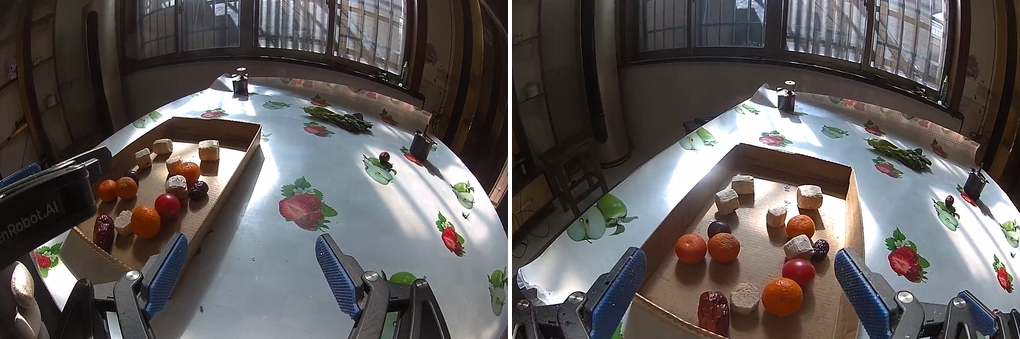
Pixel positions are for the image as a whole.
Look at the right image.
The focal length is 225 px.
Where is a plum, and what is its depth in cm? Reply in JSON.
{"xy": [719, 228], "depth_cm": 24.4}
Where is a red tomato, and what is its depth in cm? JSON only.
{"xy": [798, 272], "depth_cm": 19.2}
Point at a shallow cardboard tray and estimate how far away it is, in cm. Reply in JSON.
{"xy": [855, 214], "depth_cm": 25.7}
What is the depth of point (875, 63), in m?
1.095
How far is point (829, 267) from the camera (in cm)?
22.3
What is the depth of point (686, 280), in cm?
20.8
